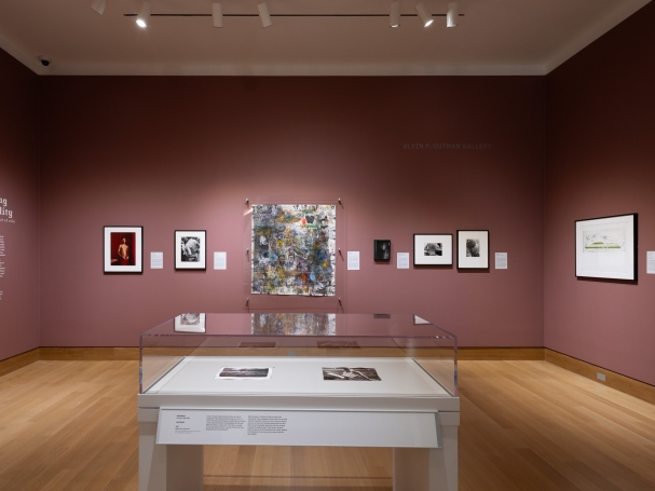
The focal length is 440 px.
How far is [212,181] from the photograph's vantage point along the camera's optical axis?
21.0 ft

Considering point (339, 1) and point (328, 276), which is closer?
point (339, 1)

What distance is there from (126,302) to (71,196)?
5.73 feet

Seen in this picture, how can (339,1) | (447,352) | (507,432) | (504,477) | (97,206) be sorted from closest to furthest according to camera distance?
(447,352) → (504,477) → (507,432) → (339,1) → (97,206)

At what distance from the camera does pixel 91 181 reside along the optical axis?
6265 millimetres

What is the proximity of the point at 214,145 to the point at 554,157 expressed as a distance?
16.0 ft

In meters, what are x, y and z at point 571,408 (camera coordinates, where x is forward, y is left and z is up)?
(4.59, -2.41, -1.62)

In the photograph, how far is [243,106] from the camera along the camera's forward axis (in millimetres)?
6445

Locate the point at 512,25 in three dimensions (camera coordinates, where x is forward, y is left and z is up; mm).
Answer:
(5637, -2261, 2716)

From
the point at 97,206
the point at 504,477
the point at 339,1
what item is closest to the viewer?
the point at 504,477

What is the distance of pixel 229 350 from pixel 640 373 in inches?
182

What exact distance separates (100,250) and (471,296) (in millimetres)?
5456

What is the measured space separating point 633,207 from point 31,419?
648cm

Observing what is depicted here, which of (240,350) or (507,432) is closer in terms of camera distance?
(240,350)

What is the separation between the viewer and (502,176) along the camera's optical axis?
6707 mm

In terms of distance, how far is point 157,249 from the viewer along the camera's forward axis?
20.8 ft

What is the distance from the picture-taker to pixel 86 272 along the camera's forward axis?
6.25 metres

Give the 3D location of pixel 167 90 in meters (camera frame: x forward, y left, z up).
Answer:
(6.38, 2.36, 2.29)

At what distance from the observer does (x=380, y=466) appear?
3.24 meters

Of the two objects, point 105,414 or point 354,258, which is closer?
point 105,414

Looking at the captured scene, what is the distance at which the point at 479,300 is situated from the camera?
6.64 meters

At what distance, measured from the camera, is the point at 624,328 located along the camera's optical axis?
5.16 metres

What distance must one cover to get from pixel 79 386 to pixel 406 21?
19.0 ft
